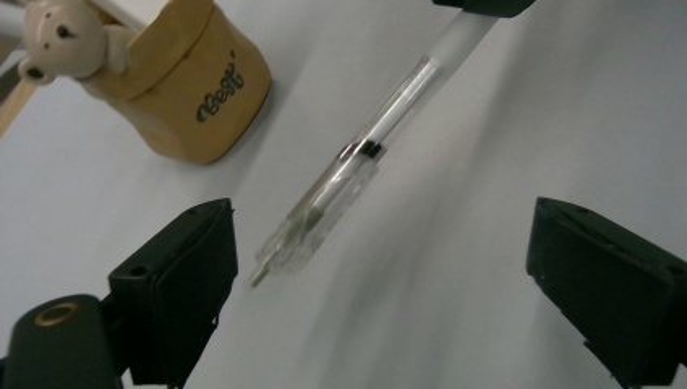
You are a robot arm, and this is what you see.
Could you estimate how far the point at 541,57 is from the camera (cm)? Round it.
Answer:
17 cm
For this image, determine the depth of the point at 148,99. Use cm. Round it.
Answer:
16 cm
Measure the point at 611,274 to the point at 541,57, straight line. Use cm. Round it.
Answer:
13 cm
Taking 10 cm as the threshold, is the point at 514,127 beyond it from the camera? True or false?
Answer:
True
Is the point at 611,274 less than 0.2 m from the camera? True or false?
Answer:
True
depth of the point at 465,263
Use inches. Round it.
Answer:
6 in
